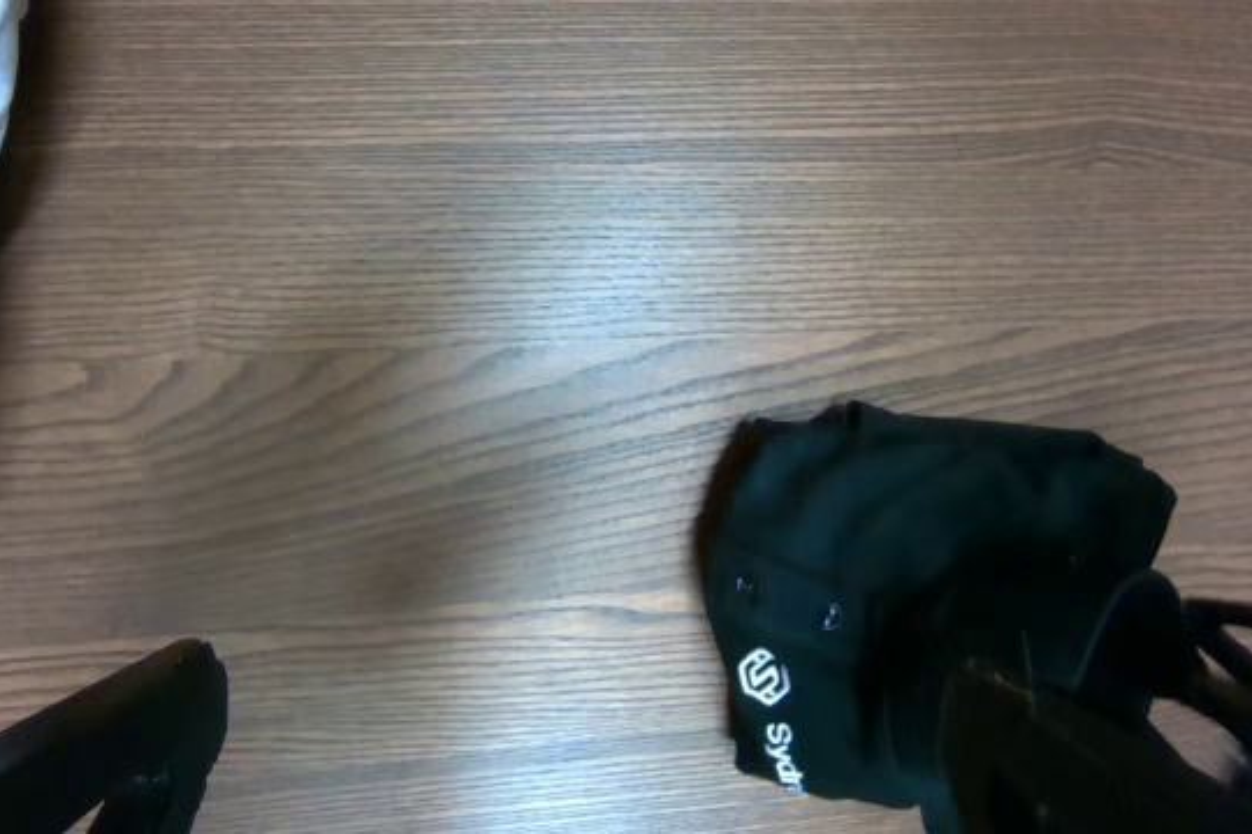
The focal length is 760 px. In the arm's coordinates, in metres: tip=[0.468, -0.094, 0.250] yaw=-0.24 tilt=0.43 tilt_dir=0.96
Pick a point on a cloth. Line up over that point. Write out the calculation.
Cloth: at (919, 543)
Where the gripper would land: (499, 459)
Gap right in the picture ~ 0.191 m
Gap up in the picture ~ -0.038 m
Picture right, in the arm's axes = (cos(yaw), sin(yaw)) = (cos(-0.24), sin(-0.24)) = (0.971, -0.238)
Picture up, in the arm's axes = (-sin(yaw), cos(yaw)) = (0.238, 0.971)
Move = gap right * picture right + gap up * picture up = 0.191 * (0.971, -0.238) + (-0.038) * (0.238, 0.971) = (0.176, -0.082) m
New position = tip + move = (0.468, -0.094) + (0.176, -0.082) = (0.644, -0.176) m
Length of the move = sqrt(0.176**2 + (-0.082)**2) = 0.194 m
Lined up already (within 0.02 m)? 0.194 >= 0.02, so no
